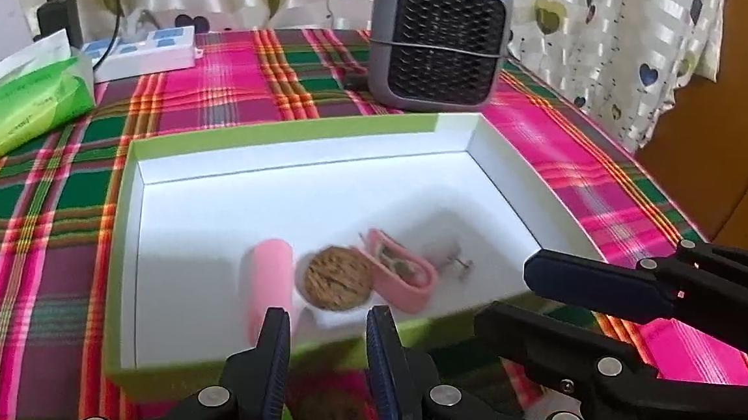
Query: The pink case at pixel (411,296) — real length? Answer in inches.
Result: 1.5
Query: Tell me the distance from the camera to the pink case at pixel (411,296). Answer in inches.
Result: 7.1
